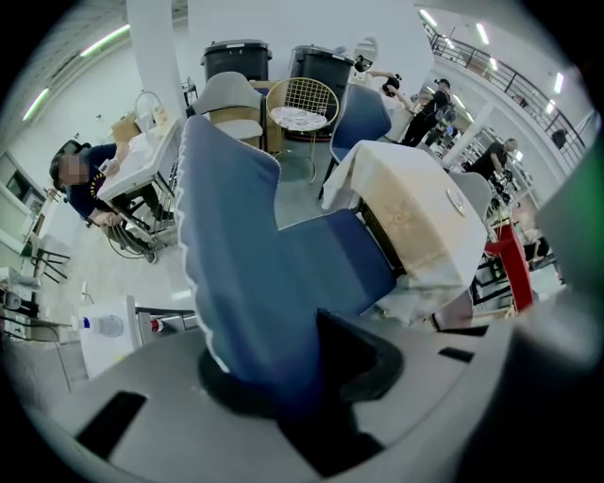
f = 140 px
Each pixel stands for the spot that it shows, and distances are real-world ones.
Q1. Distance between the spot at (343,193) and the spot at (173,297) please
A1. 142.5 cm

Q2. Tell me how far it is between the spot at (306,248) and the spot at (187,301).
A2. 108.0 cm

Q3. Could you check if the spot at (173,297) is closer to the camera than 40 cm?
A3. Nope

Q4. distance from camera to the spot at (306,248)?
A4. 46.8 cm

Q5. Does the spot at (187,301) fall at a range of less than 39 cm from the camera?
A5. Nope

Q6. I'd like to know the distance between the spot at (286,207) and the spot at (362,214).
A6. 55.9 cm

Q7. Okay, how far behind the spot at (362,214) does the spot at (286,207) sit?
A7. 32.7 cm

